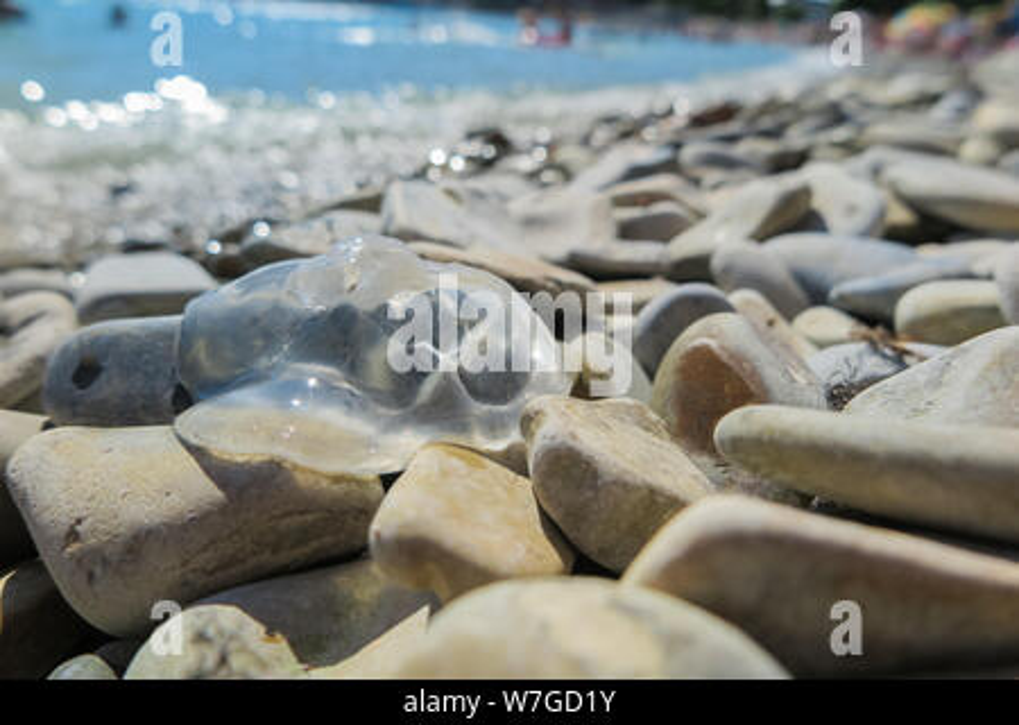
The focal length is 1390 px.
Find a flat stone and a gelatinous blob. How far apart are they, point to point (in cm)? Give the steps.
Flat stone: pixel (583, 637), depth ~ 21.5 cm
Gelatinous blob: pixel (361, 359), depth ~ 31.3 cm
Gap across the image ~ 6.2 cm
Depth gap = 31.3 - 21.5 = 9.8 cm
Straight-line distance = sqrt(gap across the image**2 + depth gap**2) = sqrt(6.2**2 + 9.8**2) = 11.6 cm
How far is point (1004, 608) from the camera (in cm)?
22.9
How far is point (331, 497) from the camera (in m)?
0.295
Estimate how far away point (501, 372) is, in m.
0.314
